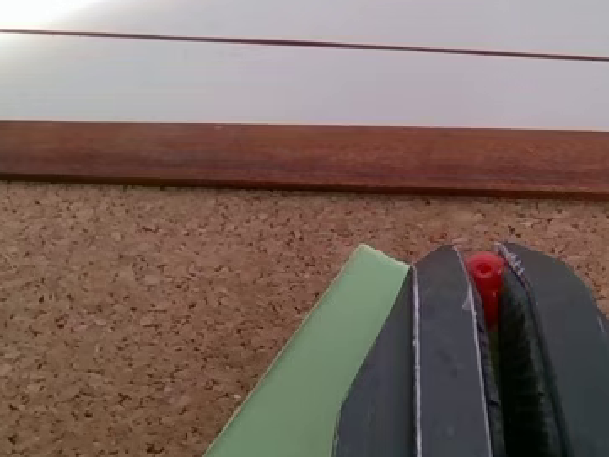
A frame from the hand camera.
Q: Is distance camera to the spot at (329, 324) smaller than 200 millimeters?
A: Yes.
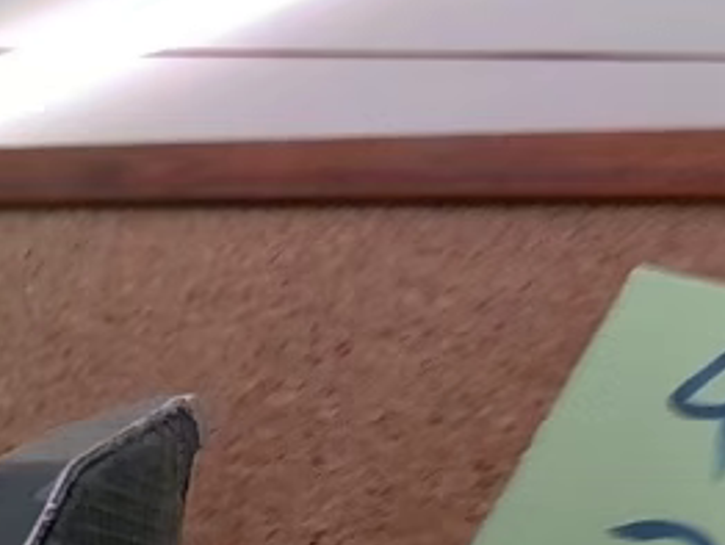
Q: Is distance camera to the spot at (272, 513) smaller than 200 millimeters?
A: Yes.
